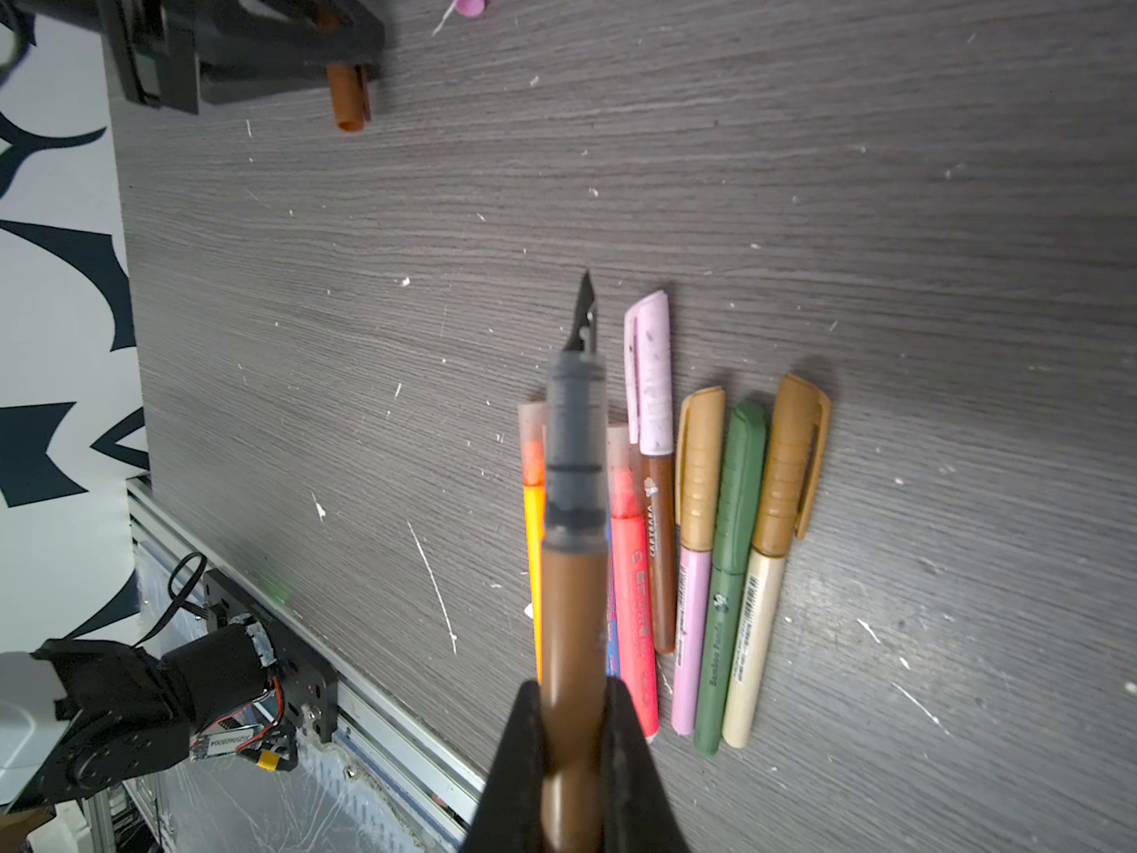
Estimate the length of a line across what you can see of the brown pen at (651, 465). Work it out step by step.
Actual size ≈ 13.7 cm
Edge pixels: (645, 297), (659, 652)
Size in pixels = √((659 - 645)² + (652 - 297)²) = 355 px
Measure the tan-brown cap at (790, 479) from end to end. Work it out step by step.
Actual size ≈ 5.8 cm
Edge pixels: (778, 556), (807, 382)
Size in pixels = √((807 - 778)² + (556 - 382)²) = 176 px
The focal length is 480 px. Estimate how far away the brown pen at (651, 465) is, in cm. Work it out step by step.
Depth = focal length × actual size / size in pixels = 480 × 13.7 / 355 = 18.5 cm
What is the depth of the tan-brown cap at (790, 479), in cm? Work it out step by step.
Depth = focal length × actual size / size in pixels = 480 × 5.8 / 176 = 15.8 cm
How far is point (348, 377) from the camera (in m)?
0.304
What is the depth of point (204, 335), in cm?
40.1
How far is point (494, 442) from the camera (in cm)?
24.5
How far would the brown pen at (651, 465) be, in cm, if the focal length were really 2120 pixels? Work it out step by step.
Depth = focal length × actual size / size in pixels = 2120 × 13.7 / 355 = 81.8 cm
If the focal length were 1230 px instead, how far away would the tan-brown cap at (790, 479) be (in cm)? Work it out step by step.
Depth = focal length × actual size / size in pixels = 1230 × 5.8 / 176 = 40.5 cm
